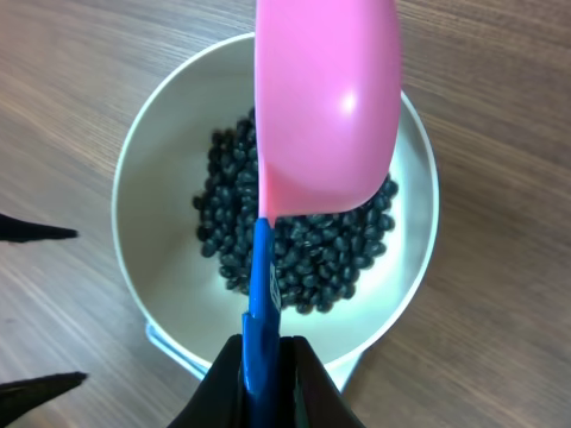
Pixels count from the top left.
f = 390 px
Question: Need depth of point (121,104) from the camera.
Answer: 34.6 cm

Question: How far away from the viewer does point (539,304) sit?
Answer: 23.3 cm

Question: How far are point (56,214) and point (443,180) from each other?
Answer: 34.6 cm

